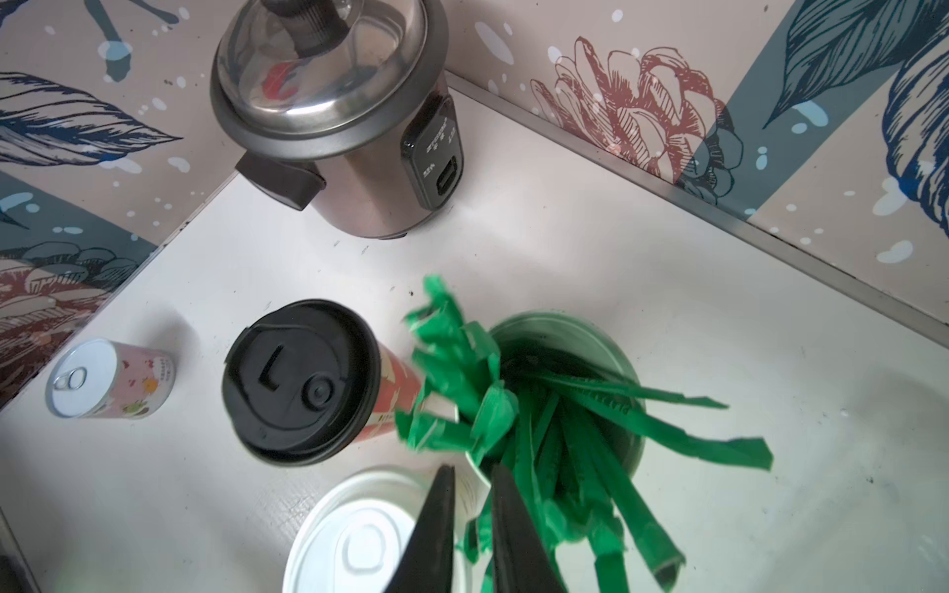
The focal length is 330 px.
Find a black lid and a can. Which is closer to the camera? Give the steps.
Black lid: at (301, 363), depth ~ 18.2 cm
Can: at (110, 379), depth ~ 32.7 cm
Compare the depths: 18.2 < 32.7
Closer to the camera: black lid
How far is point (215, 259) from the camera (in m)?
0.434
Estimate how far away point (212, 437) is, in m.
0.361
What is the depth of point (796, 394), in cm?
31.0
